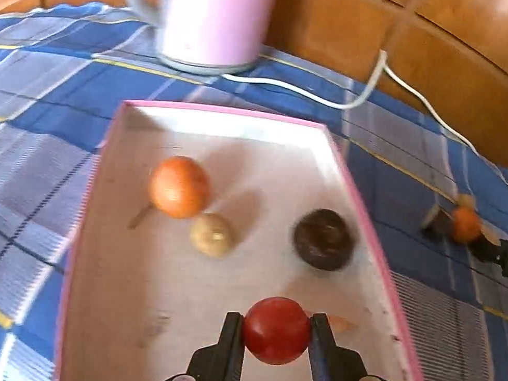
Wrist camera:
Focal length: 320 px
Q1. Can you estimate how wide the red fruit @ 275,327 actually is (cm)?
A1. 2

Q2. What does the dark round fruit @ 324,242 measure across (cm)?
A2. 4

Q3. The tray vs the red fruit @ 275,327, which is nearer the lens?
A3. red fruit

